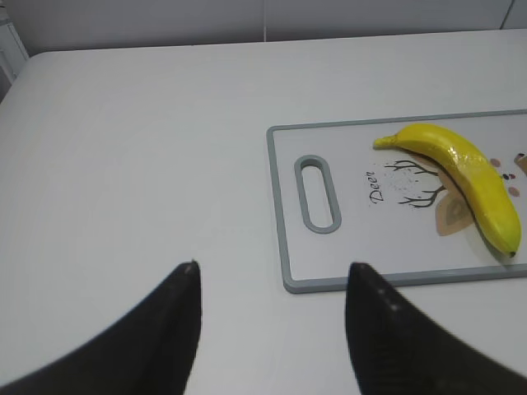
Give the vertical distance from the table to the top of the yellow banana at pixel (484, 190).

about 3.8 centimeters

